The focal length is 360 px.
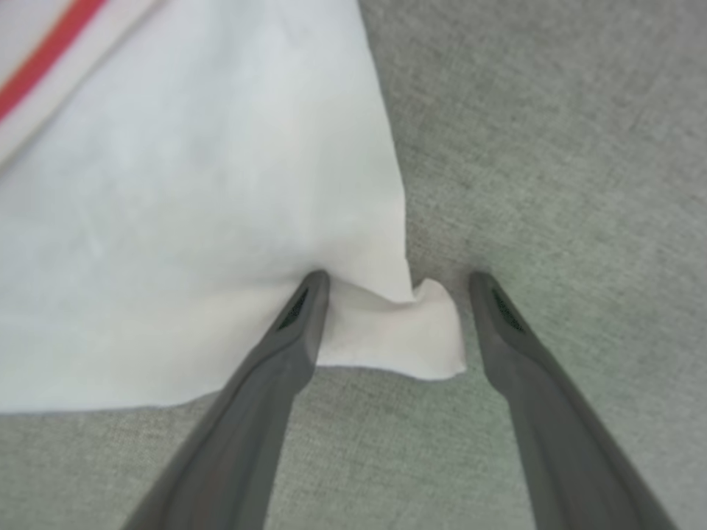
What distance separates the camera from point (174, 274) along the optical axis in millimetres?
106

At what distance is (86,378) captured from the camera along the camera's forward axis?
113 mm

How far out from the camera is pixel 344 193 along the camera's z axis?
0.099 metres

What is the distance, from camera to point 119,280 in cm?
10.6

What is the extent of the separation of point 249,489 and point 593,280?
0.340ft

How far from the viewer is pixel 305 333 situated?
0.293 ft

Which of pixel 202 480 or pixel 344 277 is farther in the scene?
pixel 344 277

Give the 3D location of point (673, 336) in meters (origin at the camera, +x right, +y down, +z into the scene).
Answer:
(0.105, 0.024, 0.106)

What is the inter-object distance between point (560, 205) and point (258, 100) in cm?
8.5

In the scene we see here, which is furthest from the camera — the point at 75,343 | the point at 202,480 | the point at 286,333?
the point at 75,343

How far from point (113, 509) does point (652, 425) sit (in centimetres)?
19.2

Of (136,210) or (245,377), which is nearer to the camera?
(245,377)

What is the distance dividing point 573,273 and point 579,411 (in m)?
0.052

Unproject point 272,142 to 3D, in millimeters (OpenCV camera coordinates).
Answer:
(-21, -32, 95)

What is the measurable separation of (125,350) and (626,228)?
15.2 centimetres

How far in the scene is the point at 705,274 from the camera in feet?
0.325

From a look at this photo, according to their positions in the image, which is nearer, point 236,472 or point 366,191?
point 236,472

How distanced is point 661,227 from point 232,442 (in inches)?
4.83

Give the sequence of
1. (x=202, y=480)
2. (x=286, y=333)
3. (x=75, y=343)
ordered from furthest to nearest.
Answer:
(x=75, y=343)
(x=286, y=333)
(x=202, y=480)

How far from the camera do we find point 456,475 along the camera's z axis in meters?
0.128

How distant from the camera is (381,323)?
0.350 ft

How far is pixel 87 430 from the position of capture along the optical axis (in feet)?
0.383

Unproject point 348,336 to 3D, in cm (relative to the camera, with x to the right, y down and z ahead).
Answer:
(-0.1, 2.1, 10.8)
